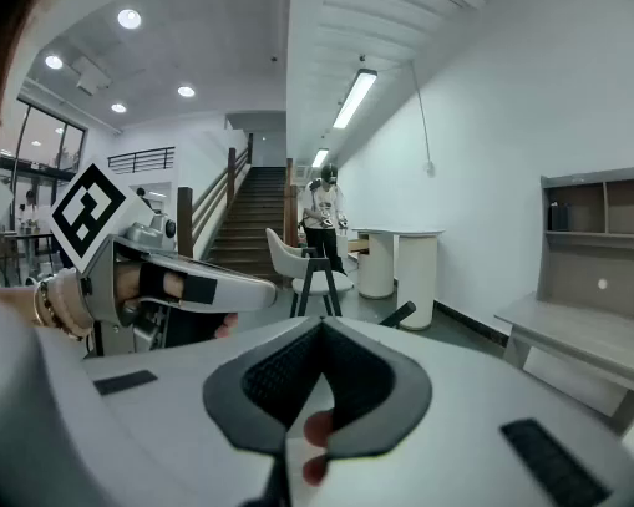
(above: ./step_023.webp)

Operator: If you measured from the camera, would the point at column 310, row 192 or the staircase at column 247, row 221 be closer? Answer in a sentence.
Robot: The closer one is the point at column 310, row 192.
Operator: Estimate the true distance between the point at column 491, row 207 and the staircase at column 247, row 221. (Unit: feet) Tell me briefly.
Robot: Roughly 11.3 ft.
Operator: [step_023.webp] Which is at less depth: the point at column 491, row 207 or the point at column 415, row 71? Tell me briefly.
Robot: The point at column 491, row 207, I think.
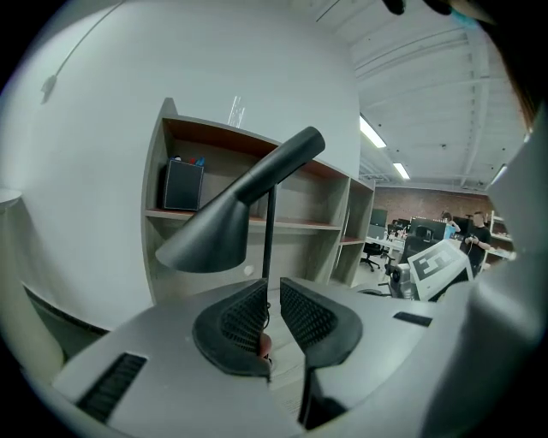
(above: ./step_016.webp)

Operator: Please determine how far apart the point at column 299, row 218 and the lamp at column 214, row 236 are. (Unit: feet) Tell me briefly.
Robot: approx 1.4 ft
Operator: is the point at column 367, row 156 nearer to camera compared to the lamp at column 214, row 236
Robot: Nope.
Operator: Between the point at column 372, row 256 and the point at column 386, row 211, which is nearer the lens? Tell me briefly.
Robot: Looks like the point at column 386, row 211.
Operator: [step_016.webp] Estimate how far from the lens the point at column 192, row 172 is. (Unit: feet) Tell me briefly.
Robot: Approximately 0.9 ft.
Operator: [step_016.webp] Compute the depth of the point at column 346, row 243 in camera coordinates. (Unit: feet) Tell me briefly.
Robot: Roughly 1.7 ft.
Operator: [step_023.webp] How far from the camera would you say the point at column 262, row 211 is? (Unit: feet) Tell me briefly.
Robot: Close to 11.8 ft.
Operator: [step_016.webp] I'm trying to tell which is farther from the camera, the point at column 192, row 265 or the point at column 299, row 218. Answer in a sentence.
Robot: I'd go with the point at column 299, row 218.
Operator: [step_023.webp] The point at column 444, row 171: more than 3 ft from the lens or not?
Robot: Yep.
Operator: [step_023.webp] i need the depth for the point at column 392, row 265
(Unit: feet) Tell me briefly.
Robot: Roughly 6.4 ft from the viewpoint.
